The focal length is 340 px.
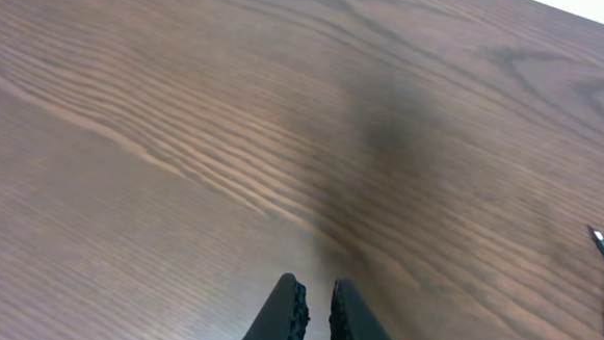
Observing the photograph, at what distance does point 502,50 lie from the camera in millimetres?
344

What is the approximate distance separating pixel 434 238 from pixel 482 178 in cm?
7.4

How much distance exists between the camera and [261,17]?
36.0cm

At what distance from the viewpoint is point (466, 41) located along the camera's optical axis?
0.349m

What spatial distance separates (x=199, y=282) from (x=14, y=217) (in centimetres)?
16.4

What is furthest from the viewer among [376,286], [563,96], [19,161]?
[563,96]

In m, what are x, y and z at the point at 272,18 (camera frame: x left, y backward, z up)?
(0.030, -0.359, 0.160)

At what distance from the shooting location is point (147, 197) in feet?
0.945

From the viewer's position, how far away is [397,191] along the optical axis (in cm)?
28.9

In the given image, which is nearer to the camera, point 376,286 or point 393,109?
point 376,286

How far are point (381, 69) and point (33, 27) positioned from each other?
1.166ft

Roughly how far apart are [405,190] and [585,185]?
165 millimetres

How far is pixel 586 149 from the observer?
0.303 m

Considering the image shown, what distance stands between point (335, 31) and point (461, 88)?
0.460 ft

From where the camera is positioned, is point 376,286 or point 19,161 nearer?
point 376,286

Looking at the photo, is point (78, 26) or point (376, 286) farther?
point (78, 26)

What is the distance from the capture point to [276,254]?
0.886 ft

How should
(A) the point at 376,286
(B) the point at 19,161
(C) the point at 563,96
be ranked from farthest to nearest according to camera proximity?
(C) the point at 563,96 → (B) the point at 19,161 → (A) the point at 376,286

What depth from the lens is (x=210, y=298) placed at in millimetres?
258

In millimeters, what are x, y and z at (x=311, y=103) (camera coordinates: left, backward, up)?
(-9, -321, 63)

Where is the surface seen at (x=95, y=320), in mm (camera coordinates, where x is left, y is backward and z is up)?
(154, -254, -113)

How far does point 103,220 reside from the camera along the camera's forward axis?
281 millimetres

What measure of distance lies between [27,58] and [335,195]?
329mm
